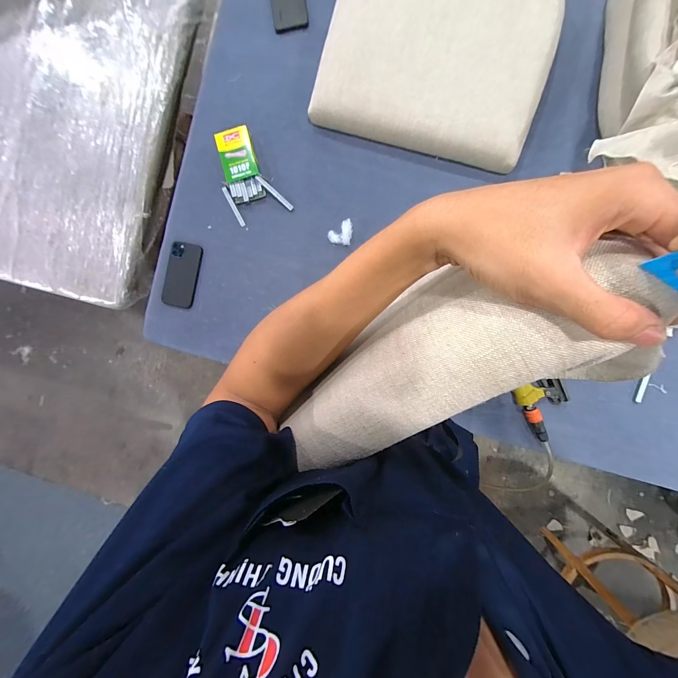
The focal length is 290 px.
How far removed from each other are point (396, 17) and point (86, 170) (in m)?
0.757

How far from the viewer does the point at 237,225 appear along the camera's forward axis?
673 millimetres

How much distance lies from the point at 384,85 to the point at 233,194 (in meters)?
0.381

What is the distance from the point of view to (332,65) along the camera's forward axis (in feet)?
1.940

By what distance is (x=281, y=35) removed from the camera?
65.8 centimetres

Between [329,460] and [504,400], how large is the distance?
546 millimetres

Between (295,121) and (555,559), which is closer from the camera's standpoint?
(295,121)

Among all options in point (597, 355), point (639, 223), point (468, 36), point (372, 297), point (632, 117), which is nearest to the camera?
point (639, 223)

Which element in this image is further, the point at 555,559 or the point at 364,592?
the point at 555,559

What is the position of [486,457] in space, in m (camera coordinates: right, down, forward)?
(0.713, 0.572, 1.420)

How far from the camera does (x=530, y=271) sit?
14.8 centimetres

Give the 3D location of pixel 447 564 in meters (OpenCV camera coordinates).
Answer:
(0.061, 0.127, 0.166)

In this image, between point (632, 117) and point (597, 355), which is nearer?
point (597, 355)

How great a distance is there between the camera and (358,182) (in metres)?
0.656

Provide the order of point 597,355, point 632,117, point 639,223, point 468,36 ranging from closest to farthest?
point 639,223, point 597,355, point 632,117, point 468,36

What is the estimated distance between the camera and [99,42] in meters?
0.681

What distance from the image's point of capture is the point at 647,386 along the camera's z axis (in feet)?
2.073

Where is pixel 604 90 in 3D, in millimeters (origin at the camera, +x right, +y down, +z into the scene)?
(547, -512, 605)

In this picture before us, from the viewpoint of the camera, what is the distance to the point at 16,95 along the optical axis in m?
0.686

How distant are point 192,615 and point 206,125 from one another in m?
0.841

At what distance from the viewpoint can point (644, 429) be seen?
63.5cm

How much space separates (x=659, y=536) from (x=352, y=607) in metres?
2.048

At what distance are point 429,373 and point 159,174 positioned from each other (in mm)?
881
